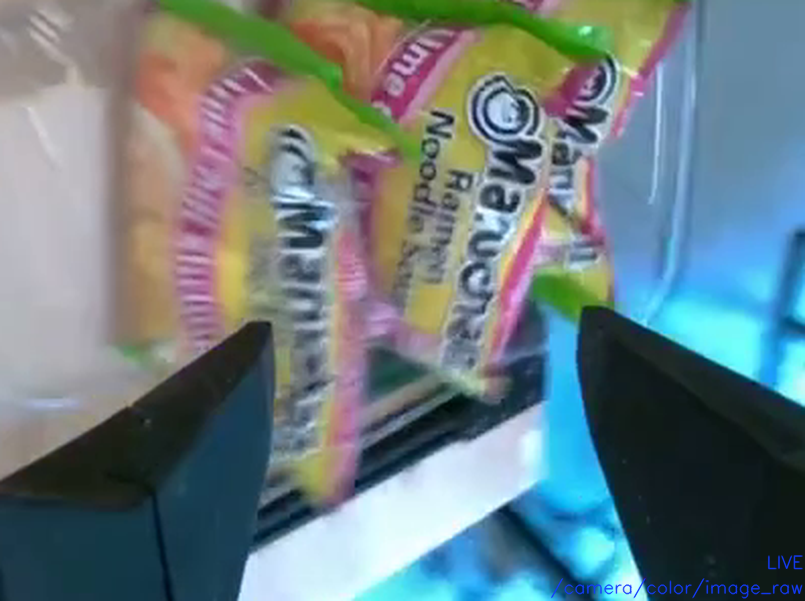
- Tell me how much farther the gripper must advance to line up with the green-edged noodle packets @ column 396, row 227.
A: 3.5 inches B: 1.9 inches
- A
